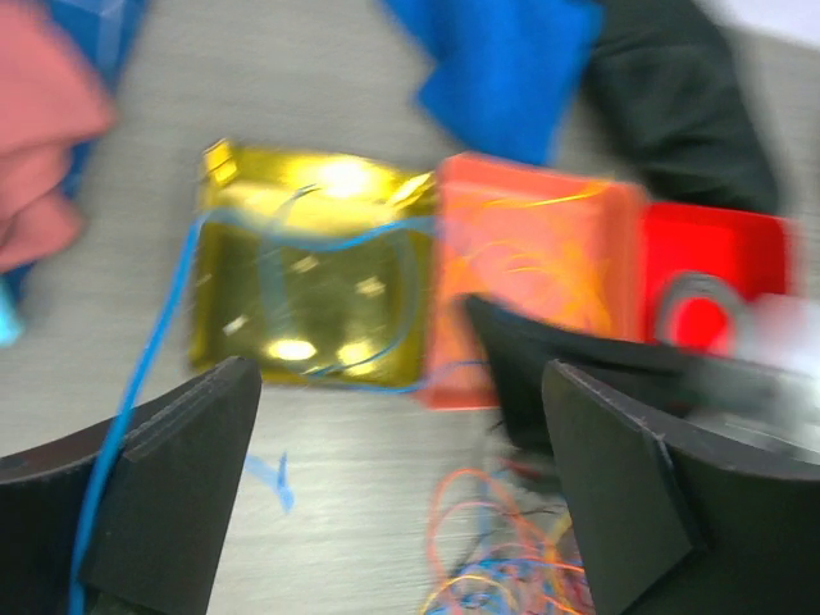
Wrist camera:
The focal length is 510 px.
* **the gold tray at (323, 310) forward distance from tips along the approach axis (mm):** 183
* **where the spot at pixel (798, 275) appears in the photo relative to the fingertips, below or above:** above
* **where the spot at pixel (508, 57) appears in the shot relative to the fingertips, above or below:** above
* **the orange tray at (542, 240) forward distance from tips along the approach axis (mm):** 272
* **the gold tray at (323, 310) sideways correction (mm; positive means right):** -67
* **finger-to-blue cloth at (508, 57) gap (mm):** 371
